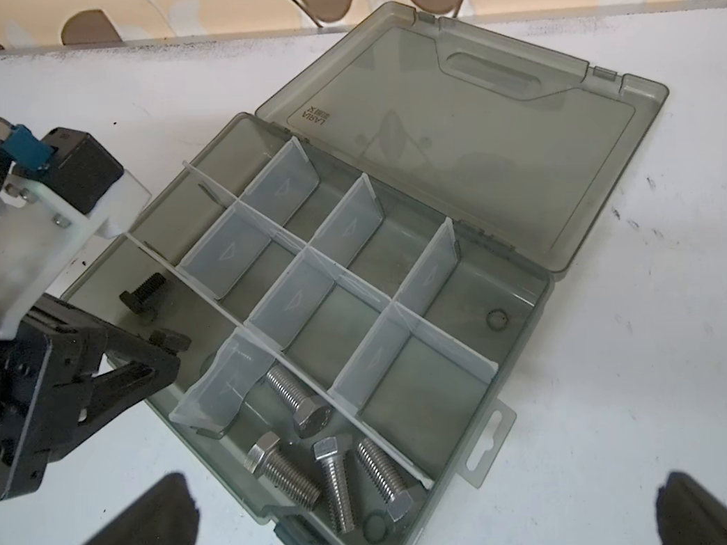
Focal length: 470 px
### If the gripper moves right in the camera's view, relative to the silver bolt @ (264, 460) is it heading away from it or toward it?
away from it

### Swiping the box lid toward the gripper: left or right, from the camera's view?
left

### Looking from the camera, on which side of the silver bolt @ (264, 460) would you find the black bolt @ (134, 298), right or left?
left

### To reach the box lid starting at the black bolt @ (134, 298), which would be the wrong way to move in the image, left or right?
left

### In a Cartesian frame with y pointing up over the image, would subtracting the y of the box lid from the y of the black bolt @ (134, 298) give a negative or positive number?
negative

